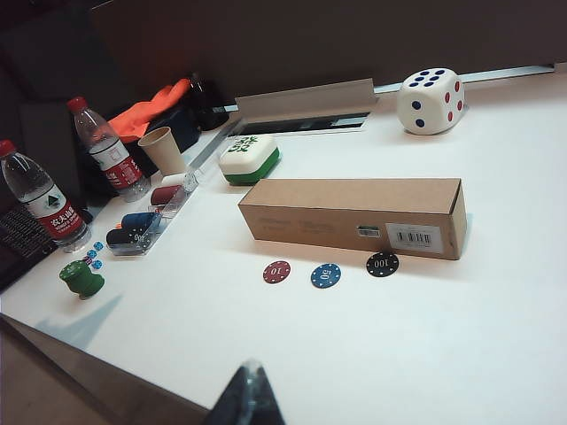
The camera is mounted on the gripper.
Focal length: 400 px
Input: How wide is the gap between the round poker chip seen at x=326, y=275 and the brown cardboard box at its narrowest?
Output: 0.025 m
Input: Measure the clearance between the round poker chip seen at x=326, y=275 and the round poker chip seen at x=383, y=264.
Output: 0.032 m
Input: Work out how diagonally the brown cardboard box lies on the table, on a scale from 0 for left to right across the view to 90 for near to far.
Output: 29°
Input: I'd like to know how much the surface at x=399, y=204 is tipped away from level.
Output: 0°
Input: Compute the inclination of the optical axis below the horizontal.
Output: 34°
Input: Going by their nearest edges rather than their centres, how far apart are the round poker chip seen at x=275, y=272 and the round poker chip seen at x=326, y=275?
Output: 0.035 m
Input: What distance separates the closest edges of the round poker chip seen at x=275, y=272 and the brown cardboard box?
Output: 0.032 m
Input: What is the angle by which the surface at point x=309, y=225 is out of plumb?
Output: 2°
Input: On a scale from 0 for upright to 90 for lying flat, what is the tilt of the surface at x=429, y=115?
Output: 1°
